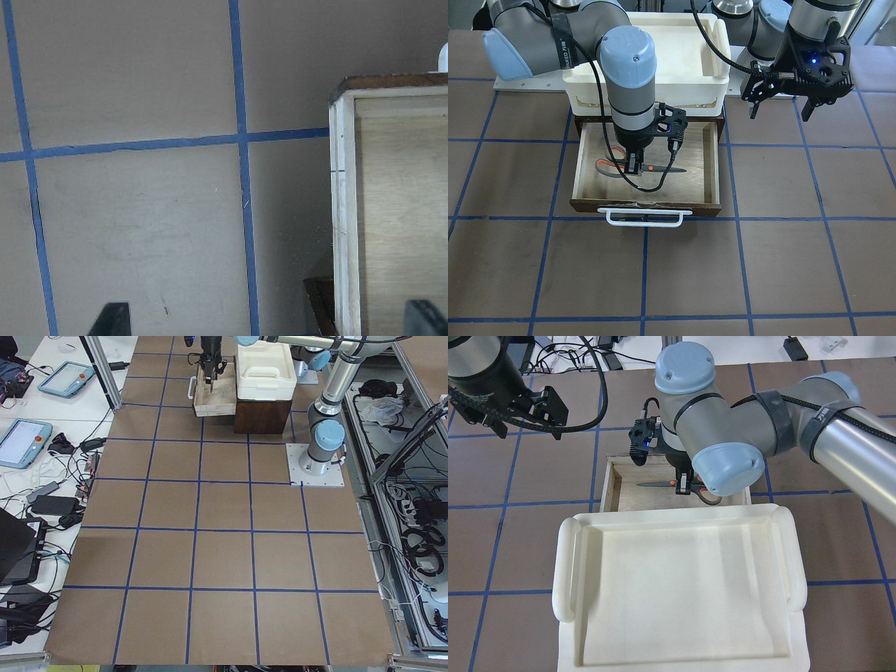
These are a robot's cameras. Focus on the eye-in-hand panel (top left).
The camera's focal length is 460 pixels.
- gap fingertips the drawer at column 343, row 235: 0.211 m
